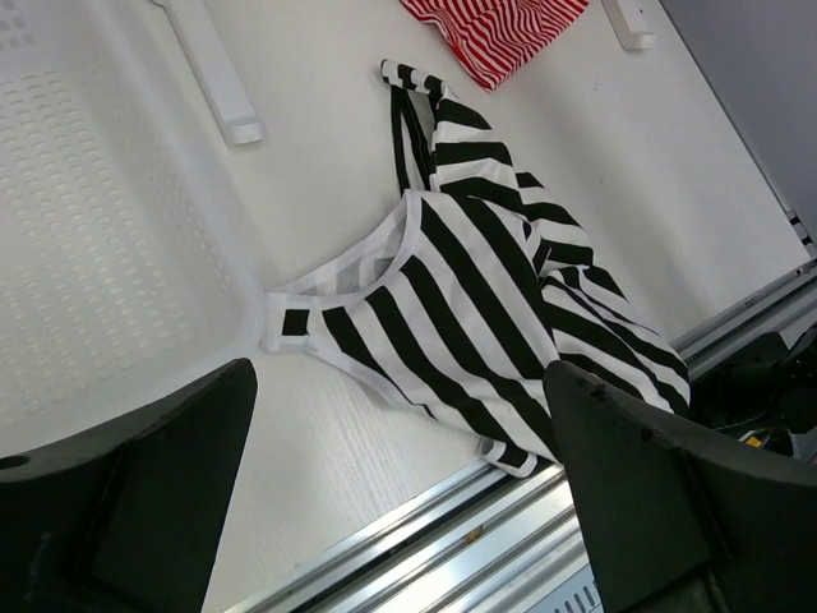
For the next grasp on the perforated basket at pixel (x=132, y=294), shift left or shift right?
Answer:
left
Is the gripper going to be short of the perforated basket even after moving 100 millimeters in the direction it points? Yes or no?
Answer:
Yes.
